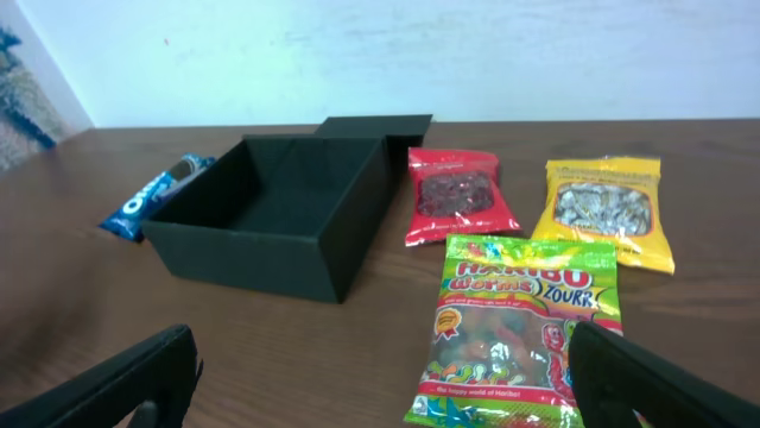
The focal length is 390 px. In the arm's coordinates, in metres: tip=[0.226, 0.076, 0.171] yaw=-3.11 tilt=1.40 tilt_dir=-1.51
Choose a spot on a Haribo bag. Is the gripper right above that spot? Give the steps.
Haribo bag: pixel (523, 327)
Spot straight below the gripper: below the picture
Error right in the picture ≈ 0.076 m
Error up in the picture ≈ 0.125 m
Picture right, in the arm's axes = (cos(yaw), sin(yaw)) = (cos(-3.11), sin(-3.11)) = (-1.000, -0.032)
Picture up, in the arm's axes = (-sin(yaw), cos(yaw)) = (0.032, -1.000)
Move = error right × picture right + error up × picture up = 0.076 × (-1.000, -0.032) + 0.125 × (0.032, -1.000) = (-0.072, -0.127) m
Goal = tip + move = (0.226, 0.076) + (-0.072, -0.127) = (0.154, -0.051) m
Length of the move = √((-0.072)² + (-0.127)²) = 0.146 m
Lined up (within 0.02 m)? 0.146 ≥ 0.02, so no
